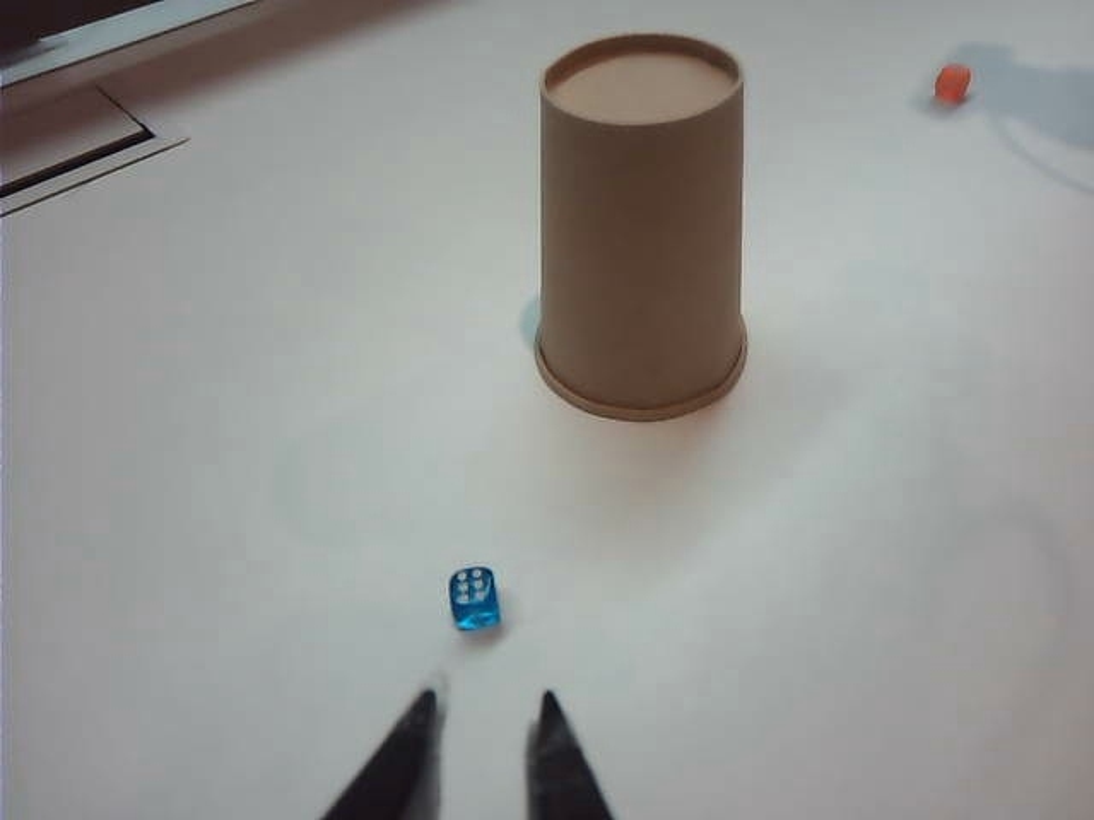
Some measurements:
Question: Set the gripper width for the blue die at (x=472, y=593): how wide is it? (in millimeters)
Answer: Best guess: 12 mm.

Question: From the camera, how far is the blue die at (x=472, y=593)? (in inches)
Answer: Somewhere near 7.7 in.

